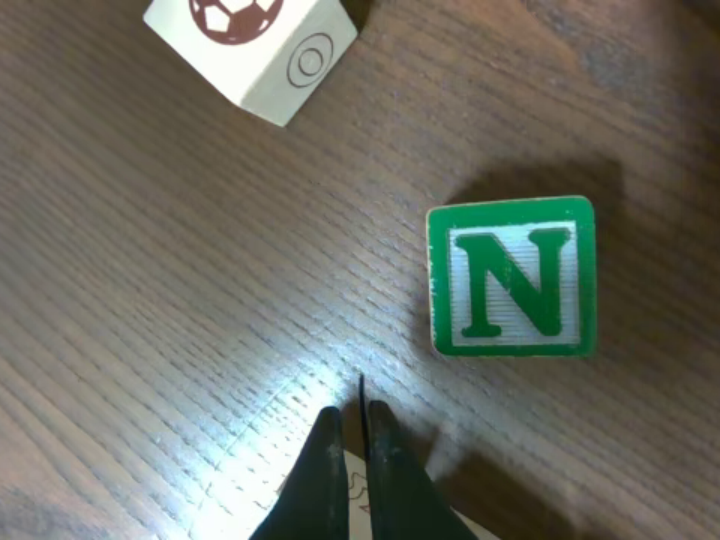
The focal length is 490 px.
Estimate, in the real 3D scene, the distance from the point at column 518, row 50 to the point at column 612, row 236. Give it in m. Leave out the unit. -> 0.05
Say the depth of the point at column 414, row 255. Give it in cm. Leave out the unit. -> 12
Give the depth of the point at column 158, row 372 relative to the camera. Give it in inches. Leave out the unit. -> 6
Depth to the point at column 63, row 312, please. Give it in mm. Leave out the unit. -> 147
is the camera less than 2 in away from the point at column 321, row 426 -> No.
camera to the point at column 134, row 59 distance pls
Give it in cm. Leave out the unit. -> 13
